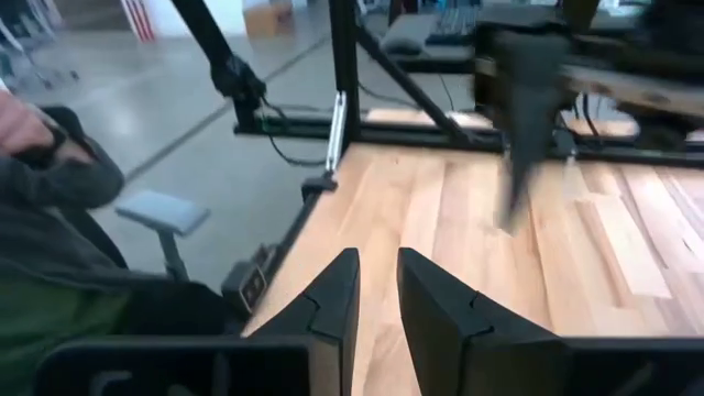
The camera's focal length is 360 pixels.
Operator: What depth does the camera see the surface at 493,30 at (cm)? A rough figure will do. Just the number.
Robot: 16
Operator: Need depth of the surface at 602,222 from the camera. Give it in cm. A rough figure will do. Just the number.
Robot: 51
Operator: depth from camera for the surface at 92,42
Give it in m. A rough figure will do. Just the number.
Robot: 5.26
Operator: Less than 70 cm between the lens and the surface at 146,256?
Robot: no
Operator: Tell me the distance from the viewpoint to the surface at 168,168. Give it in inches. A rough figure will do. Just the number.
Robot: 92
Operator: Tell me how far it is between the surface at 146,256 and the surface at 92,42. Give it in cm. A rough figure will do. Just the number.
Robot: 538
